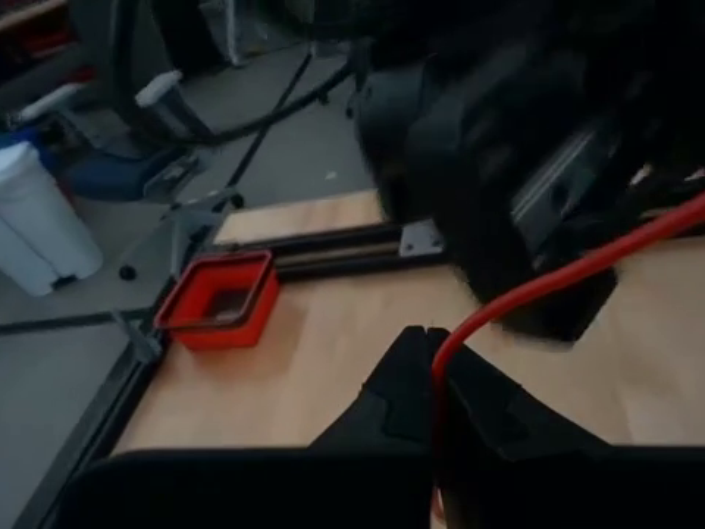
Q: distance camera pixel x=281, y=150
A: ~2869 millimeters
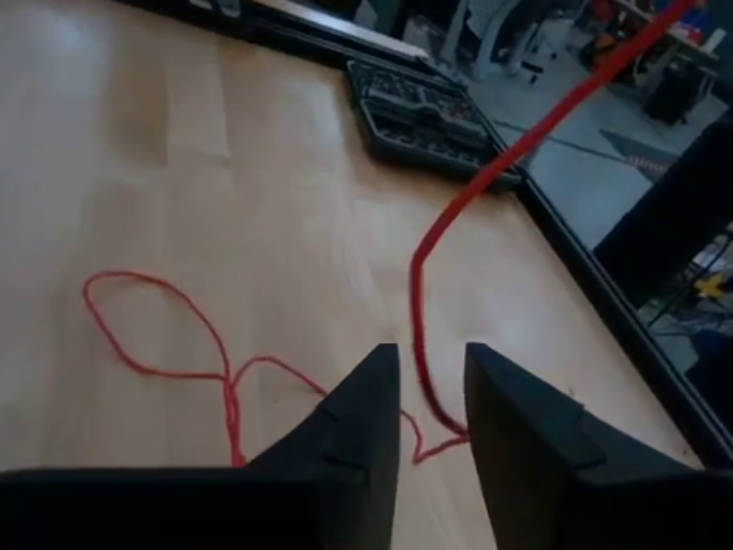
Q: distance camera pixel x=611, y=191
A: ~3182 millimeters
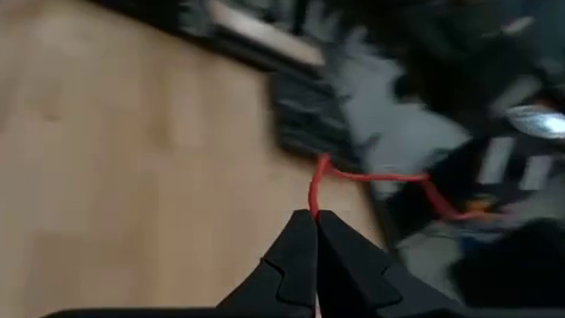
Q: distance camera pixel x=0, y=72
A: ~403 millimeters
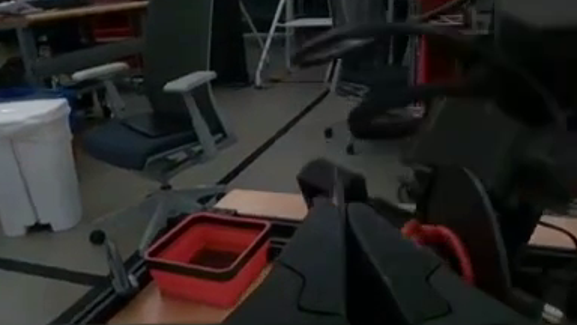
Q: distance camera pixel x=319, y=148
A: ~3057 millimeters
